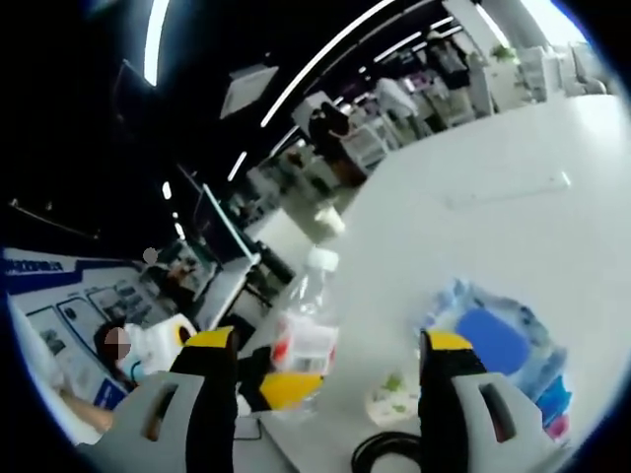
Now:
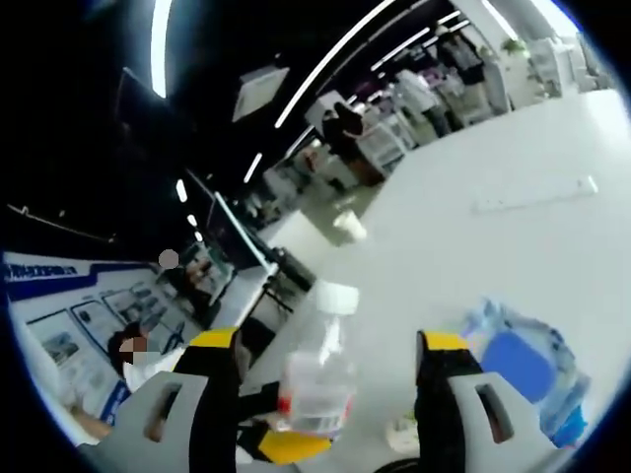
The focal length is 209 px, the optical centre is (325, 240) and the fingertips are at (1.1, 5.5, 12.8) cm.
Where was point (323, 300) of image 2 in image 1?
[312, 258]
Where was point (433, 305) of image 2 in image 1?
[406, 290]
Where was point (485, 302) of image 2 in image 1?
[454, 281]
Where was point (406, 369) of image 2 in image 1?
[382, 346]
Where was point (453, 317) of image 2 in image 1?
[424, 298]
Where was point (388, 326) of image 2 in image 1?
[365, 309]
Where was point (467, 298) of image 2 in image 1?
[439, 281]
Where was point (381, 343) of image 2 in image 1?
[357, 324]
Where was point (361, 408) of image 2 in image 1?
[339, 382]
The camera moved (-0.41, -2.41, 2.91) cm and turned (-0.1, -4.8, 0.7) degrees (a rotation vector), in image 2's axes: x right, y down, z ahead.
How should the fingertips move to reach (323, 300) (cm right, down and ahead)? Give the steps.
Same point in image 1: (312, 258)
Lens distortion: small
With the camera's turn undone = (312, 258) rotated by (0.1, 4.8, -0.7) degrees = (330, 258)
Shift in y = 258 − 300 = -42 px
Pixels from centre = 258 − 240 = 18 px
Depth = (focal length × move down − pixels from centre × move ahead) ÷ shift = (209 × (-2.41) − 18 × 2.91) ÷ (-42) = (-503.69 − 52.38) ÷ (-42) = -556.07 ÷ (-42) = 13.2 cm
Right of the camera = (x − centre x) × depth ÷ focal length = (323 − 325) × 13.2 ÷ 209 = -0.1 cm
Down from the camera = (y − centre y) × depth ÷ focal length = (300 − 240) × 13.2 ÷ 209 = 3.8 cm
From the fingertips = (right, down, depth) − fingertips = (-0.1, 3.8, 13.2) − (1.1, 5.5, 12.8) = (-1.2, -1.7, 0.4) cm
Between the fingers? maybe
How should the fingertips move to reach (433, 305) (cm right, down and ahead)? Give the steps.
Same point in image 1: (406, 290)
Lens distortion: too large to triangulate
Estimated depth ≈ 29.2 cm
Right of the camera ≈ 17.4 cm
Down from the camera ≈ 10.6 cm
From the fingertips = (right, down, depth) − fingertips = (17.4, 10.6, 29.2) − (1.1, 5.5, 12.8) = (16.3, 5.1, 16.4) cm
Between the fingers? no
